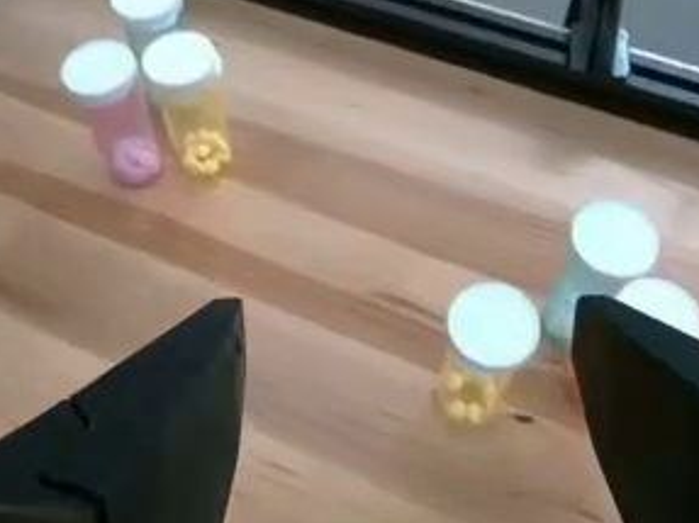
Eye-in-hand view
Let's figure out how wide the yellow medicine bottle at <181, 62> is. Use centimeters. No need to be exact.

Roughly 2 cm.

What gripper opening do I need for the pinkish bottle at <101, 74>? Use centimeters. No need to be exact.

Roughly 2 cm.

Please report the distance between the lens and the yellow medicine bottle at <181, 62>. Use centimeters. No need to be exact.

Roughly 28 cm.

